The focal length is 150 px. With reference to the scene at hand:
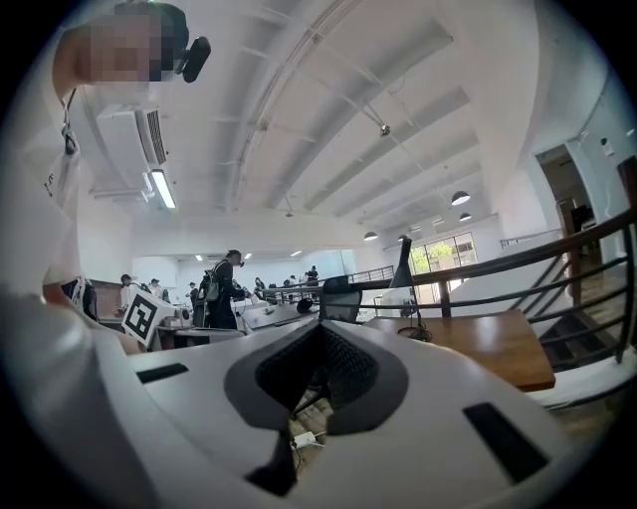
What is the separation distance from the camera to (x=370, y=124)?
2429 mm

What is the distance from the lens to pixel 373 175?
4188 millimetres

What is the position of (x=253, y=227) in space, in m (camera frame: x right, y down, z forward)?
(-2.142, -0.800, 4.594)

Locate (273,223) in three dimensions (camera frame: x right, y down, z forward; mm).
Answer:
(-1577, -978, 4940)

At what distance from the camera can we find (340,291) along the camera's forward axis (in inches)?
56.29

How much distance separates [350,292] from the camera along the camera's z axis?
1363mm

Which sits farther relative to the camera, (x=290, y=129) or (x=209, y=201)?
(x=209, y=201)

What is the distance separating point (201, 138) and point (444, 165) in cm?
605.3

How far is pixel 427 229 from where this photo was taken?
20.181 feet

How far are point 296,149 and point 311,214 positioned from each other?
118.70 inches

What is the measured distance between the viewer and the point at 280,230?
5045 millimetres

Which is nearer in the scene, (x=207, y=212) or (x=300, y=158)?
(x=300, y=158)

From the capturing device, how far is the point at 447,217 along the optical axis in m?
5.401

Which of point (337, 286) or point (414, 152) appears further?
point (414, 152)

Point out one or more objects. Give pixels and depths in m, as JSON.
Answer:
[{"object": "lamp", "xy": [403, 265], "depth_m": 0.727}]

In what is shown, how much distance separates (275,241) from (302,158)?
2.756m

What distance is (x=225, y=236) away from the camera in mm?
4134

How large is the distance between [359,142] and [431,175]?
295.0 centimetres
